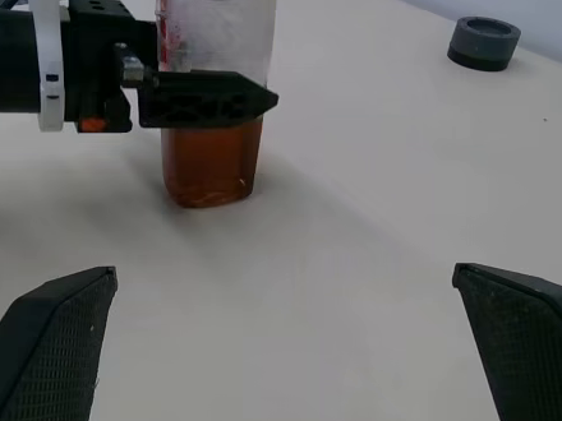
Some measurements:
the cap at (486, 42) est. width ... 6.3 cm.
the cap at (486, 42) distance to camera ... 51.0 cm.
